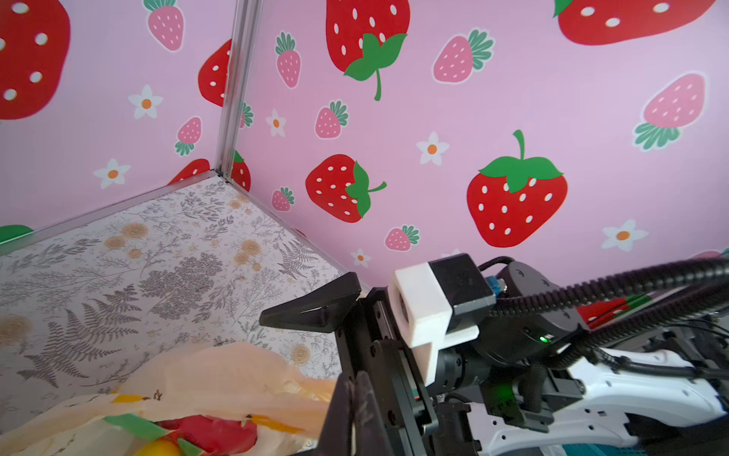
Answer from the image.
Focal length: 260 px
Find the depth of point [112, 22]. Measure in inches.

Close to 15.2 inches.

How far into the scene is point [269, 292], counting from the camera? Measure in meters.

0.566 meters, roughly.

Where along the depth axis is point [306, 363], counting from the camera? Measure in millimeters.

Depth: 504 millimeters.

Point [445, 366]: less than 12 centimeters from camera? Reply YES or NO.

NO

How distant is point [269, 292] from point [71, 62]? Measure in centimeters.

That's roughly 46.1 centimeters.

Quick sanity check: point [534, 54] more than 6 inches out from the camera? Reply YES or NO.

YES

